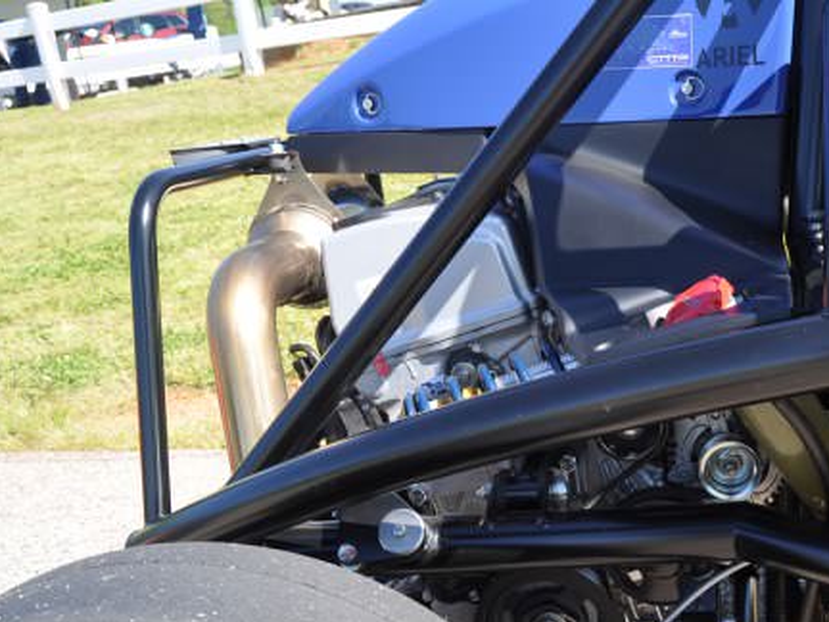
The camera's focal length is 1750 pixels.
**Question:** i need the depth for the exhaust pipe
**Answer:** 2.14 m.

**Question:** Say the depth of the black frame tube seen at [152, 302].
**Answer:** 2.13 m.

**Question:** Does the spot at [666, 71] lie farther from the camera than the spot at [162, 586]?
**Answer:** Yes.

**Question:** Tell me the distance between the black frame tube seen at [152, 302] and the exhaust pipe seen at [260, 304].
**Answer:** 0.13 m.

**Question:** What's the z-distance of the spot at [542, 31] from the camera?
**Answer:** 2.00 m.

**Question:** I want to know how far the spot at [250, 406] is from the camera.
**Answer:** 2.14 m.

